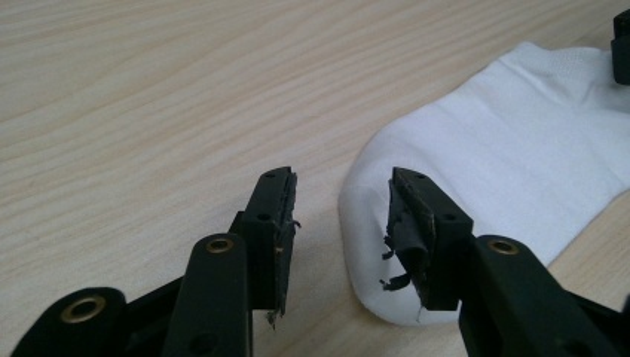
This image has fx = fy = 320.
Q1. i need the depth for pixel (186, 219)
Report lengths in inches.
A1. 4.7 inches.

Q2. Which is closer: pixel (297, 73), pixel (75, 241)?
A2. Pixel (75, 241).

Q3. Straight-line distance, pixel (297, 73) to pixel (186, 219) (inches)?
A3. 3.5 inches.

Q4. How far would I have to move to get from pixel (75, 241) to pixel (168, 121) in a straight line (inches)?
A4. 2.3 inches.

Q5. Give me the depth of pixel (168, 121). Report lengths in inches.
A5. 5.5 inches.

Q6. Is it pixel (58, 48) or pixel (92, 168) that's closer to the camera?
A6. Pixel (92, 168).

Q7. Tell me how far into the scene pixel (574, 256) sits, measured from the camera. Report lengths in inches.
A7. 4.9 inches.

